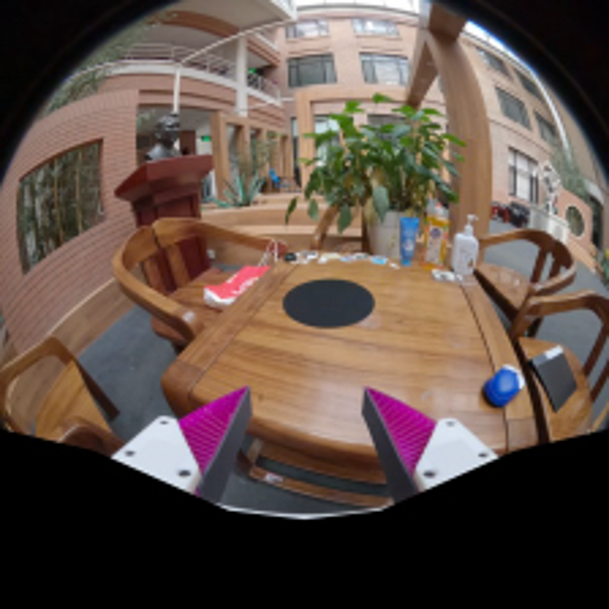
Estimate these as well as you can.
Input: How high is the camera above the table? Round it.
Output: 30 centimeters.
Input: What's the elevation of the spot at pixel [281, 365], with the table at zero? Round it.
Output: 0 centimeters.
